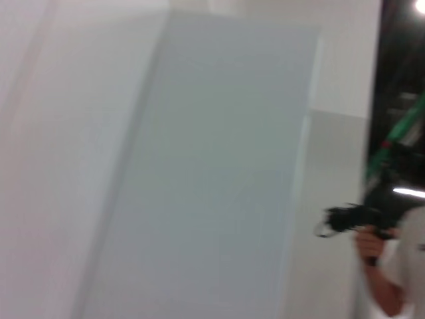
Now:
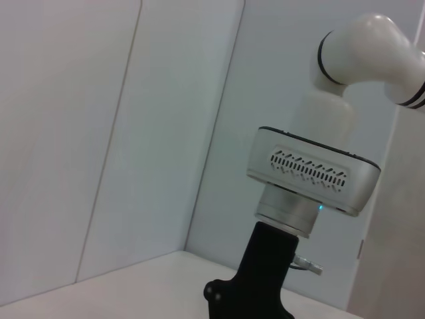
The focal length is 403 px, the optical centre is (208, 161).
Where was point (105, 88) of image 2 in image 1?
out of view
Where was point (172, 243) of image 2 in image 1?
out of view
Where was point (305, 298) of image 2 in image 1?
out of view
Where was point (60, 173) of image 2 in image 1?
out of view
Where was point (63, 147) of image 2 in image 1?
out of view
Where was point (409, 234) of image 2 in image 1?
out of view
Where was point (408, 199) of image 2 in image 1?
out of view
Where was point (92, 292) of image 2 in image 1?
out of view
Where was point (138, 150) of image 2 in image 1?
out of view
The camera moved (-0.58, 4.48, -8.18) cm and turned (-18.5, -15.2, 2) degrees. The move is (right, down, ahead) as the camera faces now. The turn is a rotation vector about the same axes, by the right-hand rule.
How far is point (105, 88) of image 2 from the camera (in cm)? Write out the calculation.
In image 1: out of view, so can't triangulate
Depth ≈ 58.8 cm
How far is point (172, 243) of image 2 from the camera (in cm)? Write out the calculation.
In image 1: out of view, so can't triangulate
Depth ≈ 93.2 cm
